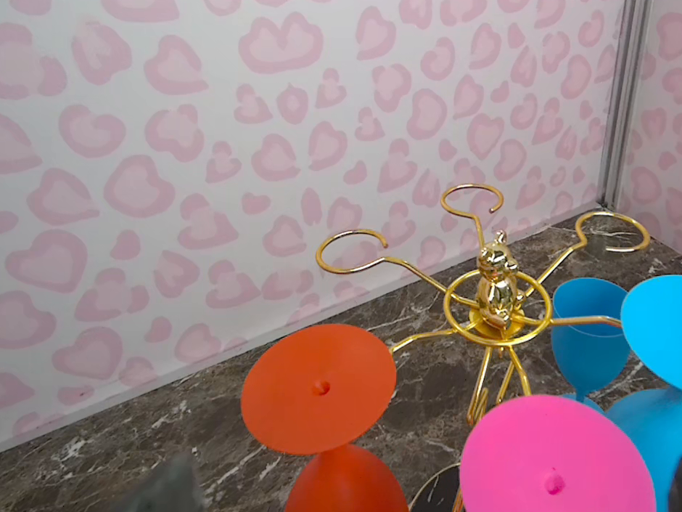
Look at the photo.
distance from camera to the surface at (39, 439) ... 67.9 cm.
depth to the surface at (368, 350) ... 26.7 cm.
depth order the surface at (188, 437) vs the surface at (440, 269) - farther ... The surface at (440, 269).
farther from camera (the surface at (29, 160) vs the surface at (421, 285)) ... The surface at (421, 285).
depth to the surface at (456, 164) ... 76.6 cm.
